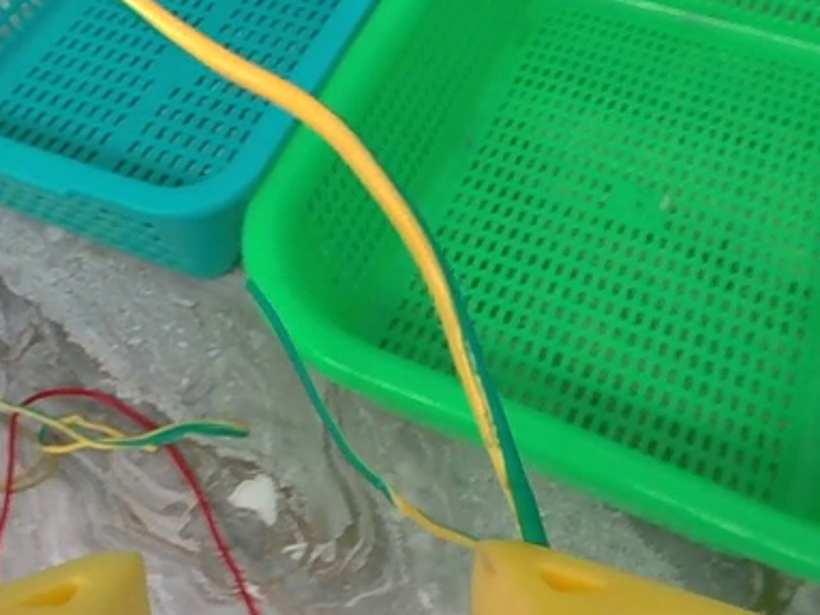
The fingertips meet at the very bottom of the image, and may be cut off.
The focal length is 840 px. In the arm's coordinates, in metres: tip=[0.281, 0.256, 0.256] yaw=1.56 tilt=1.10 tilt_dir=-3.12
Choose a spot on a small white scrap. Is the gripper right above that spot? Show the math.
Small white scrap: at (251, 496)
Where the gripper would land: below the image
Error right in the image ≈ -0.037 m
Error up in the image ≈ 0.110 m
Image right, in the arm's axes = (cos(yaw), sin(yaw)) = (cos(1.56), sin(1.56)) = (0.011, 1.000)
Image up, in the arm's axes = (-sin(yaw), cos(yaw)) = (-1.000, 0.011)
Move = error right × image right + error up × image up = -0.037 × (0.011, 1.000) + 0.110 × (-1.000, 0.011) = (-0.110, -0.036) m
Goal = tip + move = (0.281, 0.256) + (-0.110, -0.036) = (0.171, 0.220) m
Distance to move = √((-0.110)² + (-0.036)²) = 0.116 m
Lined up (within 0.02 m)? 0.116 ≥ 0.02, so no
